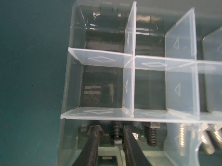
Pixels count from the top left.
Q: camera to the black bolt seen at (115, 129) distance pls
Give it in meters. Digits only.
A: 0.137
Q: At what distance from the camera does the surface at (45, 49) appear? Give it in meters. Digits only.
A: 0.156
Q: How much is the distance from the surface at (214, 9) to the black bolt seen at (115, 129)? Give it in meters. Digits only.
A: 0.275
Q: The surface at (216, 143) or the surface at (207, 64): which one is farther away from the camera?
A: surface at (216, 143)
